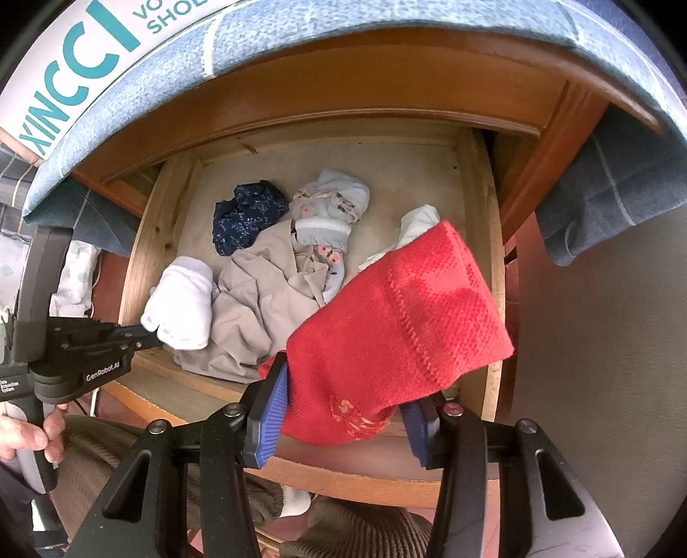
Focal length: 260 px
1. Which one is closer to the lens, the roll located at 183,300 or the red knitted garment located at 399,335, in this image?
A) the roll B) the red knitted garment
B
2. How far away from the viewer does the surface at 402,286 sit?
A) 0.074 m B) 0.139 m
A
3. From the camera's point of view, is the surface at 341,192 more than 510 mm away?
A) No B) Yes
A
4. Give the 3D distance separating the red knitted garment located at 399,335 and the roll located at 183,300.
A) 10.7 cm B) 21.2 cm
B
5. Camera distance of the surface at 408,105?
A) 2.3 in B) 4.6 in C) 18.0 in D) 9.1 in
B
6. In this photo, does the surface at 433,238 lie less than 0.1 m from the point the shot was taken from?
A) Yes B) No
A
